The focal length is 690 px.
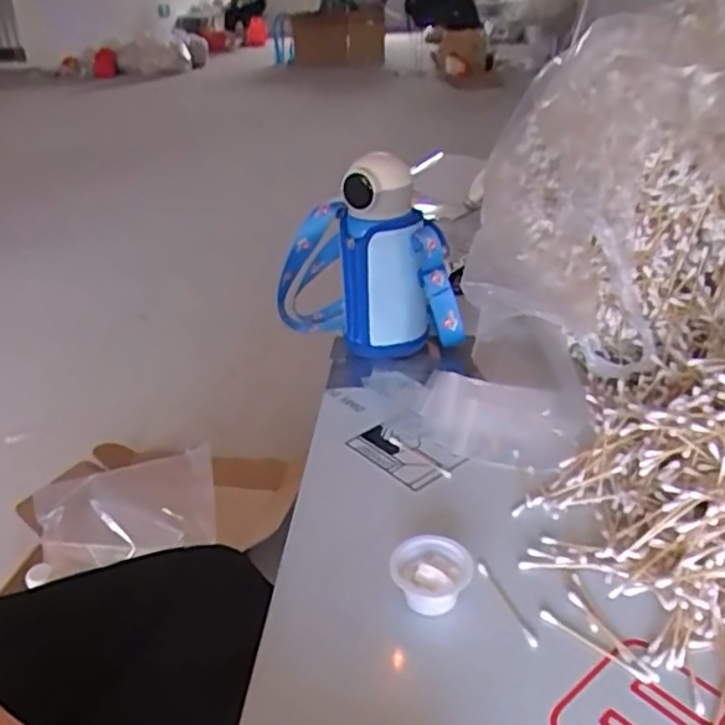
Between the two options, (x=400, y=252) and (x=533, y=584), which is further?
(x=400, y=252)

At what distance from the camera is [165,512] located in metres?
1.054

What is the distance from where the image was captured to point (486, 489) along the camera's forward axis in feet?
1.845

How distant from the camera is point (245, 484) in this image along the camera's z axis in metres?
1.301

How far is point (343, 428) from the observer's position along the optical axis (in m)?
0.653

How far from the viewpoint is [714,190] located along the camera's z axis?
0.623m

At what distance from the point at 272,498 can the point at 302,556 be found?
2.536 feet

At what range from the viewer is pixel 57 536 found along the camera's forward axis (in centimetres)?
104.0

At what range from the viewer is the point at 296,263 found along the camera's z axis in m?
0.819

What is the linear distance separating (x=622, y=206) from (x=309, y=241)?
0.338 metres

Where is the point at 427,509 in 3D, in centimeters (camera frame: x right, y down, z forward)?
(5.1, 11.6, 54.4)

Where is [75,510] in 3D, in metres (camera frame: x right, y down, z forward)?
(-0.440, 0.227, 1.061)

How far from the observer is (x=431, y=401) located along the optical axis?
0.666 meters

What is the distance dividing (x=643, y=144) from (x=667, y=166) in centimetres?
3.8

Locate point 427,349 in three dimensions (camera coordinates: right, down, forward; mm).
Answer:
(75, -15, 802)

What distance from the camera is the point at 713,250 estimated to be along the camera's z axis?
0.629m

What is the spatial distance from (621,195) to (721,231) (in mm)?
93

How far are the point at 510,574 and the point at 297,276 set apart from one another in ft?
1.530

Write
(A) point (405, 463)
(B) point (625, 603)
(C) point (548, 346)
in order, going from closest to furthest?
(B) point (625, 603) < (A) point (405, 463) < (C) point (548, 346)

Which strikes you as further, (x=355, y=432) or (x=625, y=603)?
(x=355, y=432)

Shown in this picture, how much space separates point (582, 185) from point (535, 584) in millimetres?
371

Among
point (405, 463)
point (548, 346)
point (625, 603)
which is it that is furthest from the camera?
point (548, 346)

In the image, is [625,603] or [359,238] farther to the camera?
[359,238]
